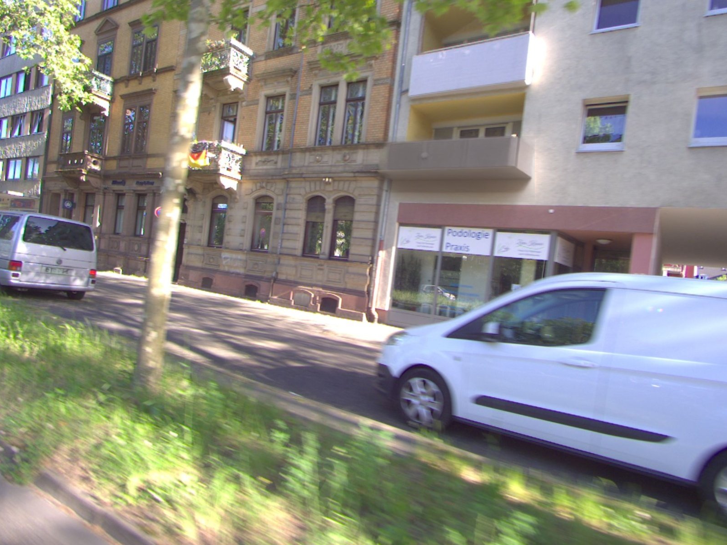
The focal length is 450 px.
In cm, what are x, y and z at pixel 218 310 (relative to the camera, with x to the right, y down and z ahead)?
(-428, 108, 1317)

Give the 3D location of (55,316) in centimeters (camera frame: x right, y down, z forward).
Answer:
(-510, 70, 739)

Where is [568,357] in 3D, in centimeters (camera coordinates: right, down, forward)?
(168, 67, 366)

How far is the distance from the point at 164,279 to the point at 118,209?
2235 centimetres

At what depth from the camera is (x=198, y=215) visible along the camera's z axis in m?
19.0

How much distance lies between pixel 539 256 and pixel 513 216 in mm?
1231

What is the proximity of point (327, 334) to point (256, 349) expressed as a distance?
13.1ft

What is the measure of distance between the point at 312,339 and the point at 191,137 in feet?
20.9

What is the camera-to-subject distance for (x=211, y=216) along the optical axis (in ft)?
62.2

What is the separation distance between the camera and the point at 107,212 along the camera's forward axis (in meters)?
22.9

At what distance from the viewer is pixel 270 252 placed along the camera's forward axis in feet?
54.5

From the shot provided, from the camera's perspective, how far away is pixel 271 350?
25.0 feet

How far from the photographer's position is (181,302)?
14.0 meters

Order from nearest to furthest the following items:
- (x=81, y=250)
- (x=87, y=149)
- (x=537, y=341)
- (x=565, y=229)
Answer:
(x=537, y=341)
(x=81, y=250)
(x=565, y=229)
(x=87, y=149)

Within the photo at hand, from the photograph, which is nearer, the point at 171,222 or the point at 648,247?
the point at 171,222

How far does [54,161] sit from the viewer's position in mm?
26442

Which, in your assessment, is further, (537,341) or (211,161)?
(211,161)

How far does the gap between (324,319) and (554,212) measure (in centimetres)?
705

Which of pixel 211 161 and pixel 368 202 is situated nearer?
pixel 368 202

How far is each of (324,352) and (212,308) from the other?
6.52m

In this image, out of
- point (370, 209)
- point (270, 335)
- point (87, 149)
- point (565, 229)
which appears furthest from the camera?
point (87, 149)

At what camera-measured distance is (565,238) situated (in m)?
13.1

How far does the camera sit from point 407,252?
14849 millimetres
